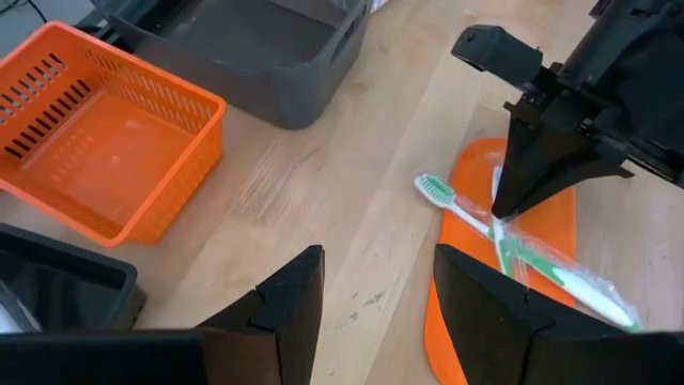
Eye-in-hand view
| range to the slotted black bin located at (269, 57) from gripper tips (cm) | 26.3 |
| required lateral move for the toothbrush located at (433, 186) | right |
| up/down move to align with the orange bin located at (110, 126) (tool frame) (cm; count up as positive) | +1.4 |
